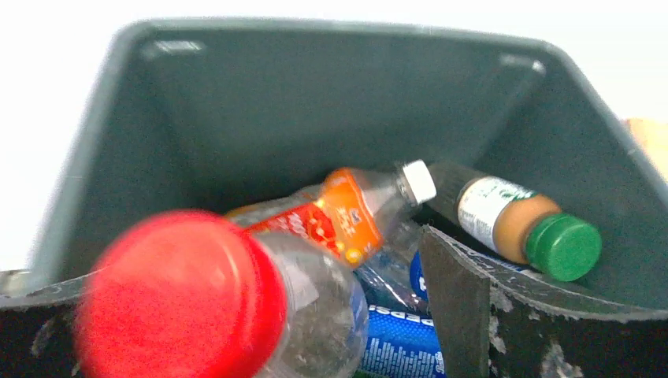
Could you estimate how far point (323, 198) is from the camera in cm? 25.1cm
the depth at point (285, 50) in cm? 22.2cm
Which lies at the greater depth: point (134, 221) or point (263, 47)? Point (263, 47)
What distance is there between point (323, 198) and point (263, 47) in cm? 10.9cm
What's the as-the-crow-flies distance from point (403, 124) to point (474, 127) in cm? 6.9cm
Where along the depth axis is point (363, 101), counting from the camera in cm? 27.0cm
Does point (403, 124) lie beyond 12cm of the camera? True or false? True
